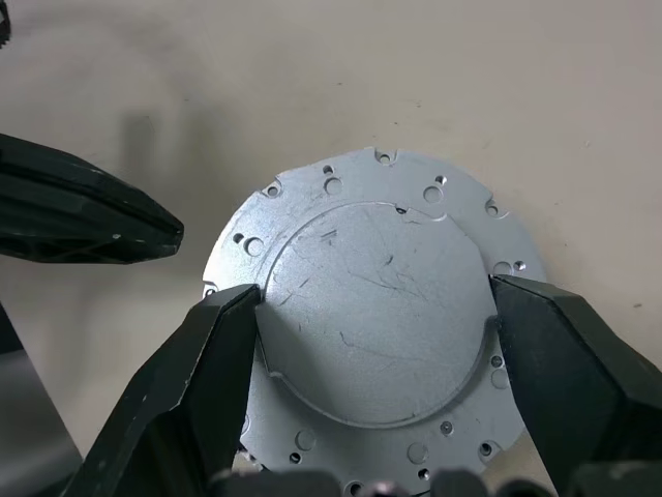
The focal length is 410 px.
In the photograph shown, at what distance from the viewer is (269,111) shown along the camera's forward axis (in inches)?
6.41

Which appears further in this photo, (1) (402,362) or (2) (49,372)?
(2) (49,372)

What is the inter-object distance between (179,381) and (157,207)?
0.076m

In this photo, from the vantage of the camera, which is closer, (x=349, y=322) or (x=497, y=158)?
(x=349, y=322)

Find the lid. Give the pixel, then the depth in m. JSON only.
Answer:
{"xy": [372, 312], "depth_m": 0.096}

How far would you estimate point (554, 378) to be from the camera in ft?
0.239

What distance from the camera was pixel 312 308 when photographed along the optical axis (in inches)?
3.80

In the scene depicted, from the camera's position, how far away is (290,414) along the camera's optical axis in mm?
94

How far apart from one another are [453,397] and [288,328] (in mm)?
41

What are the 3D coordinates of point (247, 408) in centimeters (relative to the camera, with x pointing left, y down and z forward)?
(1.8, 3.8, 9.5)

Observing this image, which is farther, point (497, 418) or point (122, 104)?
point (122, 104)

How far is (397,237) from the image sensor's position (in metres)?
0.098

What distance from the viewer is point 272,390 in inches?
3.76

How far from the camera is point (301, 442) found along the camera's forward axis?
0.092m

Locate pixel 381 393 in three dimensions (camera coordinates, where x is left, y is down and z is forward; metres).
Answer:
(-0.013, 0.033, 0.092)

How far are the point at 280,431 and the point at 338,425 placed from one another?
0.044 feet

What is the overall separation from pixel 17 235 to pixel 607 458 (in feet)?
0.463

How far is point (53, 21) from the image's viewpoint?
0.186 m
